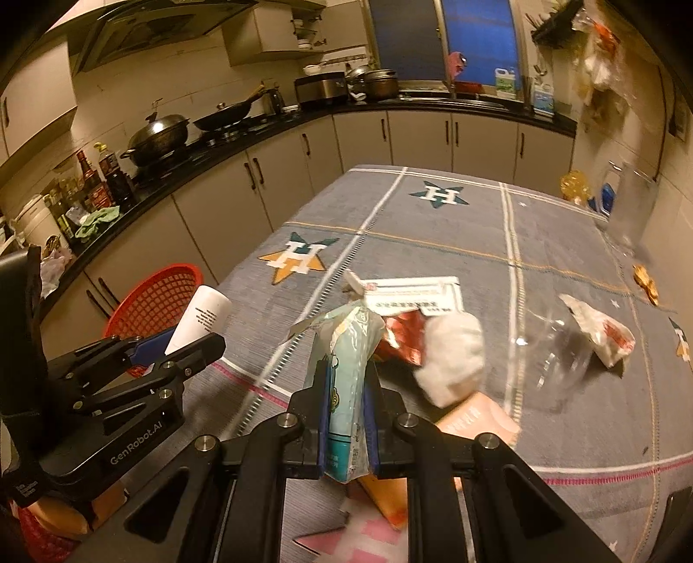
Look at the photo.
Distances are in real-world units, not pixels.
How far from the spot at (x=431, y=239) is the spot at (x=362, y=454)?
29cm
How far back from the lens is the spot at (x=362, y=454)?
10cm
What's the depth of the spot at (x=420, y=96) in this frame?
140cm
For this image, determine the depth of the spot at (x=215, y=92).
110cm
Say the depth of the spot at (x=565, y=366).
18cm
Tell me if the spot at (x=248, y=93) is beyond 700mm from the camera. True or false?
true
